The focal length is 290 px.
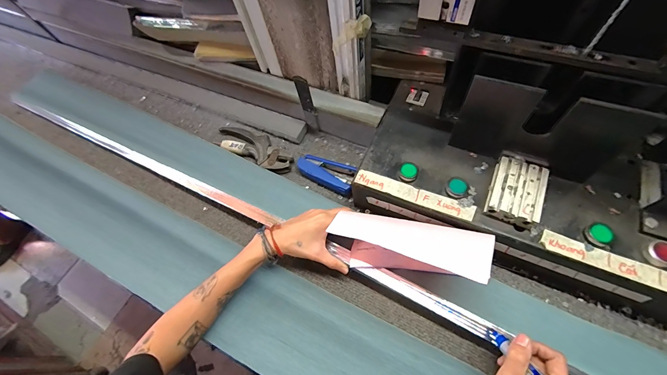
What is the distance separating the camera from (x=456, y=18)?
1.000 feet

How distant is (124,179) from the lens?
2.018 ft

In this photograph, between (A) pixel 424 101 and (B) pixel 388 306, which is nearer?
(B) pixel 388 306

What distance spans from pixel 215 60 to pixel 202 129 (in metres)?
0.148

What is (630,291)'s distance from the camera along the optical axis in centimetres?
35.7

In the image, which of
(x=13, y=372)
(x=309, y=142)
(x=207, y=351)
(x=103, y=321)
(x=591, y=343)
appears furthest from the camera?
(x=103, y=321)

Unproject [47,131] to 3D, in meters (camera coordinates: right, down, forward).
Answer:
(-0.698, -0.137, 0.718)

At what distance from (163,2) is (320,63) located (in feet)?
1.446

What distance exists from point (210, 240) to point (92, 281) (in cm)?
174.4

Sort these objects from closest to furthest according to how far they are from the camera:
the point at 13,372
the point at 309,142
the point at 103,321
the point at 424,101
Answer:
the point at 424,101, the point at 309,142, the point at 13,372, the point at 103,321

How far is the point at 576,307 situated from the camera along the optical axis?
15.77 inches

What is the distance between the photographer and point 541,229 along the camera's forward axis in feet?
1.221

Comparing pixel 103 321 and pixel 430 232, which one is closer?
pixel 430 232

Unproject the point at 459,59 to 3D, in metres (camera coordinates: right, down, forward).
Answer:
(0.160, -0.163, 0.375)

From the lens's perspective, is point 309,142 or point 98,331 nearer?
point 309,142

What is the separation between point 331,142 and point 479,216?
0.974 ft

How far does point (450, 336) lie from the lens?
40.2 centimetres

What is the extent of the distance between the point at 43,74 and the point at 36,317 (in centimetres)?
153.7

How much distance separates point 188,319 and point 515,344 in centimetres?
38.9

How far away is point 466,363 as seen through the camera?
374mm

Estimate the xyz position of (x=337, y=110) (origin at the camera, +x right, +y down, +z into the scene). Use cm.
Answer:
(0.6, -13.5, 51.4)

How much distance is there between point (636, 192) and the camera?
1.263 ft

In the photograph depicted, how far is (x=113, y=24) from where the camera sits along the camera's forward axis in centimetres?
71.3
